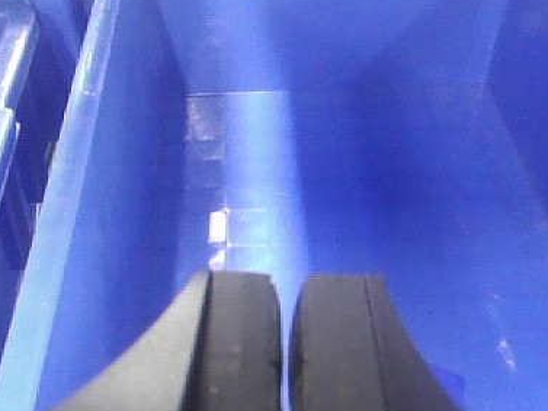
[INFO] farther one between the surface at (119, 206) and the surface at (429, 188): The surface at (429, 188)
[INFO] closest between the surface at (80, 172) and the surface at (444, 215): The surface at (80, 172)
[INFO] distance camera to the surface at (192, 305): 4 inches
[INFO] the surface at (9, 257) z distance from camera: 16 inches
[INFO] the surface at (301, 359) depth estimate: 4 inches
